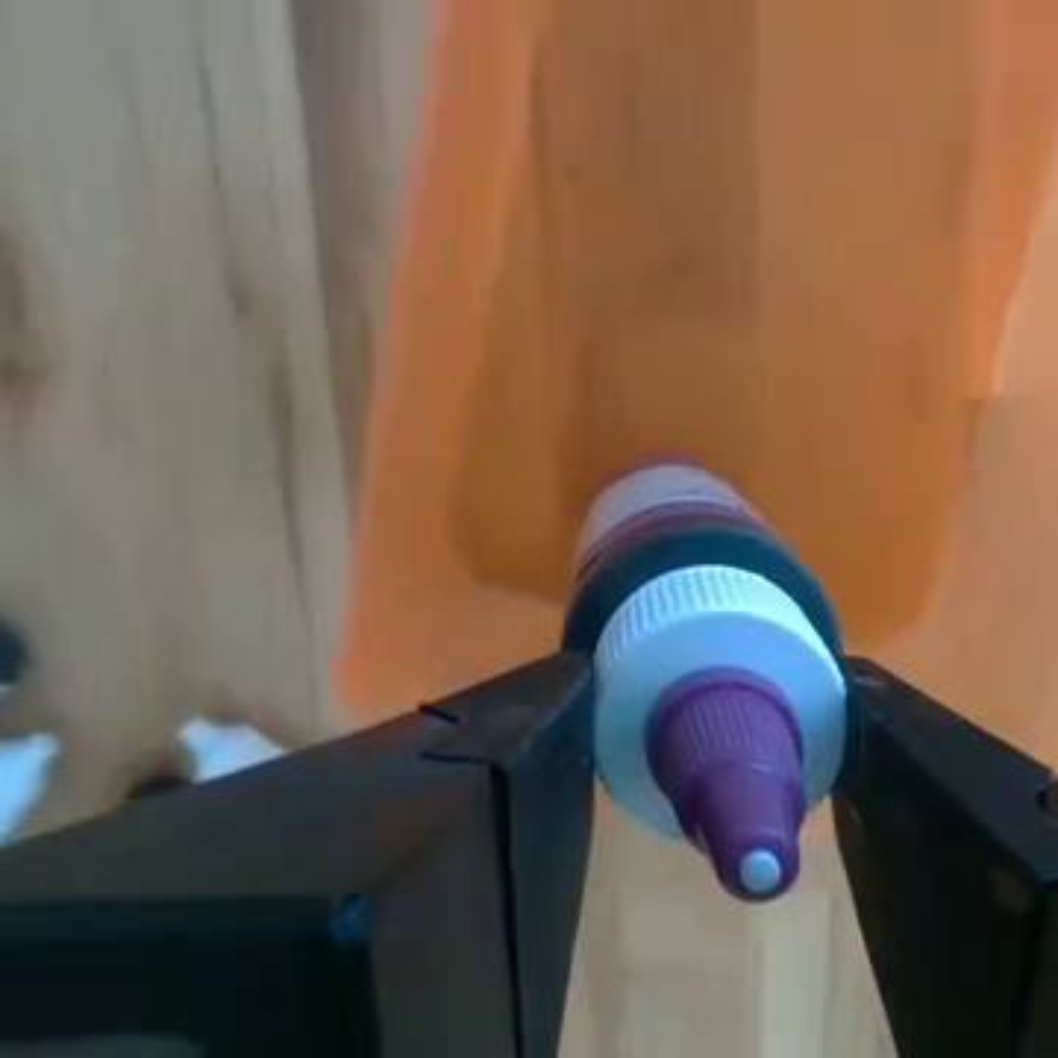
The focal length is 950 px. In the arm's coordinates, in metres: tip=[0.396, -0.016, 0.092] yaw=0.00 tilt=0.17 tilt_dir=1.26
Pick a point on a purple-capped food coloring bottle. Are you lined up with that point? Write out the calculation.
Purple-capped food coloring bottle: at (683, 662)
Going straight down, the gripper lands at: (724, 693)
Offset right in the picture ≈ -0.006 m
Offset up in the picture ≈ 0.009 m
Picture right, in the arm's axes = (cos(yaw), sin(yaw)) = (cos(0.00), sin(0.00)) = (1.000, 0.000)
Picture up, in the arm's axes = (-sin(yaw), cos(yaw)) = (0.000, 1.000)
Move = offset right · picture right + offset up · picture up = -0.006 · (1.000, 0.000) + 0.009 · (0.000, 1.000) = (-0.006, 0.009) m
Goal = tip + move = (0.396, -0.016) + (-0.006, 0.009) = (0.390, -0.007) m
Length of the move = √((-0.006)² + 0.009²) = 0.011 m
Lined up (within 0.02 m)? 0.011 < 0.02, so yes
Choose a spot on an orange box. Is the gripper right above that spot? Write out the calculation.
Orange box: at (789, 265)
Going straight down, the gripper lands at: (724, 693)
Offset right in the picture ≈ 0.025 m
Offset up in the picture ≈ 0.054 m
Picture right, in the arm's axes = (cos(yaw), sin(yaw)) = (cos(0.00), sin(0.00)) = (1.000, 0.000)
Picture up, in the arm's axes = (-sin(yaw), cos(yaw)) = (0.000, 1.000)
Move = offset right · picture right + offset up · picture up = 0.025 · (1.000, 0.000) + 0.054 · (0.000, 1.000) = (0.025, 0.054) m
Goal = tip + move = (0.396, -0.016) + (0.025, 0.054) = (0.421, 0.038) m
Length of the move = √(0.025² + 0.054²) = 0.060 m
Lined up (within 0.02 m)? 0.060 ≥ 0.02, so no
